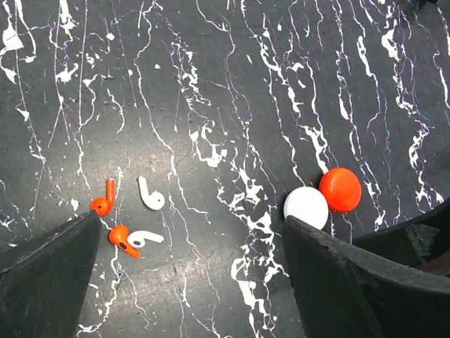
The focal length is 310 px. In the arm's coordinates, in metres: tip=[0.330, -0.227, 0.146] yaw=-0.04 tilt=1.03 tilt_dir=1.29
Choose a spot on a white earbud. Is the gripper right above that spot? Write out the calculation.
White earbud: pixel (154, 200)
Spot straight below the gripper: (137, 218)
Offset right in the picture ≈ 0.013 m
Offset up in the picture ≈ 0.017 m
Picture right, in the arm's axes = (cos(yaw), sin(yaw)) = (cos(-0.04), sin(-0.04)) = (0.999, -0.040)
Picture up, in the arm's axes = (-sin(yaw), cos(yaw)) = (0.040, 0.999)
Move = offset right * picture right + offset up * picture up = 0.013 * (0.999, -0.040) + 0.017 * (0.040, 0.999) = (0.014, 0.016) m
Goal = tip + move = (0.330, -0.227) + (0.014, 0.016) = (0.344, -0.211) m
Distance to move = sqrt(0.014^2 + 0.016^2) = 0.021 m
Lined up (within 0.02 m)? 0.021 >= 0.02, so no
